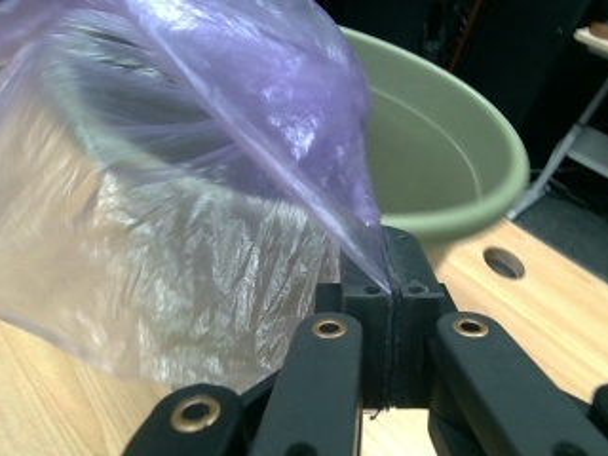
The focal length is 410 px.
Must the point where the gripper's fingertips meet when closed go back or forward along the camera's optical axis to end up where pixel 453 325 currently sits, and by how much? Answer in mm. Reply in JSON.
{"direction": "back", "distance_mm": 42}

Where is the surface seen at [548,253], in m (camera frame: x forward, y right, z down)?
(0.471, 0.294, 0.031)

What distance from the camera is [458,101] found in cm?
24.8

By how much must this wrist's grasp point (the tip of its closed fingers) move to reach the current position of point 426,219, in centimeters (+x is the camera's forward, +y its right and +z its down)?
(2.5, 2.3, -1.1)

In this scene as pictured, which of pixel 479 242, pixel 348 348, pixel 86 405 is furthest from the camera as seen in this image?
pixel 479 242

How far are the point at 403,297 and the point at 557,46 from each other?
172.1cm

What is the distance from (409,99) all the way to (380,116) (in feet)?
0.079

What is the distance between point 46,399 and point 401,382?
264 mm

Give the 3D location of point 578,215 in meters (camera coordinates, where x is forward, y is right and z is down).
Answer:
(1.829, 1.292, -0.058)

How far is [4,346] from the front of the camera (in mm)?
284

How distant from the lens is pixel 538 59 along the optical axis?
4.812 ft

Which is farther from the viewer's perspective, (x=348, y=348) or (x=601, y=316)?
(x=601, y=316)

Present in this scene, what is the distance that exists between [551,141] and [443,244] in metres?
2.015

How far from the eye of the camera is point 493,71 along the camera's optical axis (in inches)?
67.24

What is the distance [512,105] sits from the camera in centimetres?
161.2

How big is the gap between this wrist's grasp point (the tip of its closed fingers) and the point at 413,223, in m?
0.025

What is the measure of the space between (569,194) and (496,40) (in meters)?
0.826

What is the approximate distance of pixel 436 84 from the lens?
10.19 inches

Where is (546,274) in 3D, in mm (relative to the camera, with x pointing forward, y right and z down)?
(440, 272, 52)

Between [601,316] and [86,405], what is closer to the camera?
[86,405]

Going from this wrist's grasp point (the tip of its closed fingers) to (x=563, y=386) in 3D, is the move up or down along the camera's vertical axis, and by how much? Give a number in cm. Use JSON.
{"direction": "down", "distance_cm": 12.8}

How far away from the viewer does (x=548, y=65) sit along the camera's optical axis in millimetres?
1435

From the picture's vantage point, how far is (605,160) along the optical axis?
1.635m

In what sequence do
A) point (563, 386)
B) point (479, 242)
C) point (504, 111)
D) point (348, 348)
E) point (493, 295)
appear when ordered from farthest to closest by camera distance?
point (504, 111)
point (479, 242)
point (493, 295)
point (563, 386)
point (348, 348)

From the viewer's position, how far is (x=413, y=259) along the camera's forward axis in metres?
0.091

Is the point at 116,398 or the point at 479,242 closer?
the point at 116,398

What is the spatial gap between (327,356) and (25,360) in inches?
11.47
